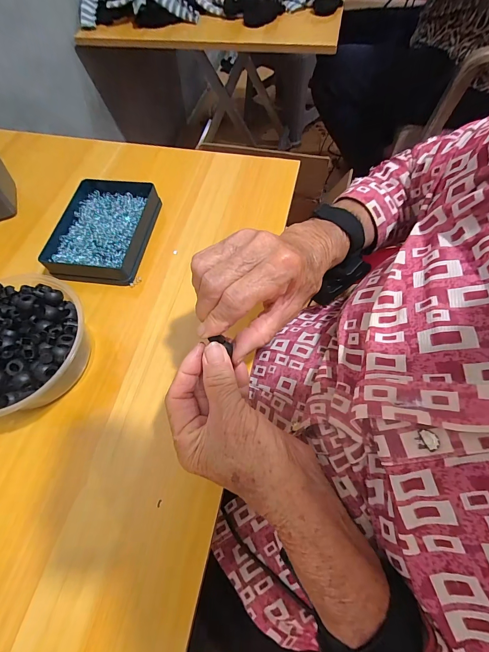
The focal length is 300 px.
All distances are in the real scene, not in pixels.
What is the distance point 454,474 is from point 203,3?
0.994 metres

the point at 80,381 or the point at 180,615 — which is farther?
the point at 80,381

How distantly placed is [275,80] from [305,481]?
1595mm

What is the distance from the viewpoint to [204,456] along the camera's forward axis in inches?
7.86

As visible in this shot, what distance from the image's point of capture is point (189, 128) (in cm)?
135.9

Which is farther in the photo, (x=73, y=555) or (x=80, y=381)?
(x=80, y=381)

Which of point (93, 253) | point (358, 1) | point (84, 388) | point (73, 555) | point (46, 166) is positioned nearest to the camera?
point (73, 555)

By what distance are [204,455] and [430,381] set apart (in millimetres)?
150

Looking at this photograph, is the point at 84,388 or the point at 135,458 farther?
the point at 84,388

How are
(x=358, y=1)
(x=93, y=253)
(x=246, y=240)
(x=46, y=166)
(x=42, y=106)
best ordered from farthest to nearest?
(x=358, y=1) > (x=42, y=106) > (x=46, y=166) > (x=93, y=253) > (x=246, y=240)

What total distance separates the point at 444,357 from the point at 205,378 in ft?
0.512

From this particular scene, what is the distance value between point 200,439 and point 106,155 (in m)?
0.488

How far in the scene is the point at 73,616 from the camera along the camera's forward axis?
0.754 ft

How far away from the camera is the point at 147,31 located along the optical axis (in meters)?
0.667

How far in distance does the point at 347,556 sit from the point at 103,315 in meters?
0.321

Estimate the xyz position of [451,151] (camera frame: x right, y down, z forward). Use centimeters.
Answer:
(18.6, -15.6, 26.8)

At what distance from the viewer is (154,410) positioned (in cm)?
29.9

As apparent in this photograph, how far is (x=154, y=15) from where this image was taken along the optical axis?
663mm

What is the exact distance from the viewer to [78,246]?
383mm

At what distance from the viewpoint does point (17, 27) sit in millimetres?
590

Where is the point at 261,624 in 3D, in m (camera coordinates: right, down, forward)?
(0.015, 0.268, 0.269)

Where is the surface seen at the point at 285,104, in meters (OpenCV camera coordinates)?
(0.198, -1.069, 1.444)

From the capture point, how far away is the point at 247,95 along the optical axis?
46.73 inches
